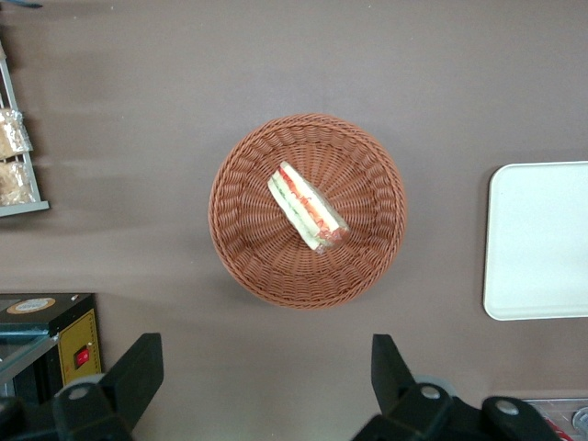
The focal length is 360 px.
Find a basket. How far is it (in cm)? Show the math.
Location: (262, 250)
Endpoints: (209, 211), (405, 211)
Size in the image = 405 - 209 = 196 px
Physical size ~ 29.0 cm
Distance = focal length * physical size / size in the image = 360 * 29.0 / 196 = 53.3 cm
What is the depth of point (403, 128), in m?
0.56
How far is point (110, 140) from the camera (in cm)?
56.1
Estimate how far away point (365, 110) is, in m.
0.55
